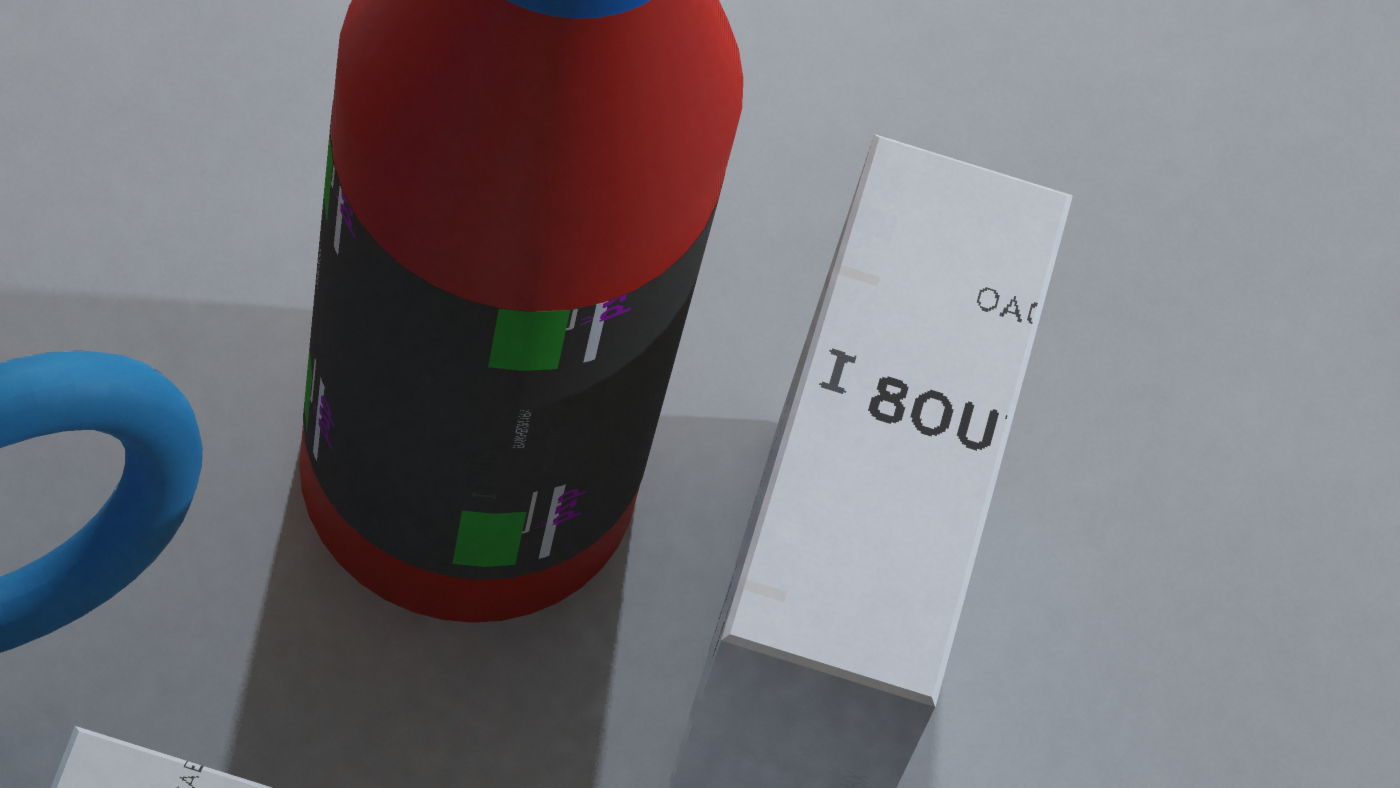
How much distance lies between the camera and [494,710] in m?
0.546

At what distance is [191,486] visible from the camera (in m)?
0.497

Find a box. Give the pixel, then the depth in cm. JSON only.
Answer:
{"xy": [876, 481], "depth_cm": 47.6}

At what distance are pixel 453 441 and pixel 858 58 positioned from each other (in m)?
0.133

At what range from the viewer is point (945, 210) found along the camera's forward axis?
0.496 meters

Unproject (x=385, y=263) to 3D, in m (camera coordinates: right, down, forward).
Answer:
(-0.039, -0.016, 0.473)

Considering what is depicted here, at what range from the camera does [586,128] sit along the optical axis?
0.445 meters

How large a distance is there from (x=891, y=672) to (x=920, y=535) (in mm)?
19

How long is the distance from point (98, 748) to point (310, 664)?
0.328 feet

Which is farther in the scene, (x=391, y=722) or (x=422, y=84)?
(x=391, y=722)

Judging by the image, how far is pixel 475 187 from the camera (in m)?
0.451

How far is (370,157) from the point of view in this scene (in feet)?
1.503

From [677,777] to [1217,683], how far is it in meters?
0.100

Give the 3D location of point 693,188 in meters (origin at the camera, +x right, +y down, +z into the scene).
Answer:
(-0.001, -0.025, 0.461)

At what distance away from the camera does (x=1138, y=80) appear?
0.611 m

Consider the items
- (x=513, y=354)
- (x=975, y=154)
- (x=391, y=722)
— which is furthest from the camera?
(x=975, y=154)

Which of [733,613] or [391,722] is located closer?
[733,613]

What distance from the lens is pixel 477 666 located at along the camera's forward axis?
0.549m
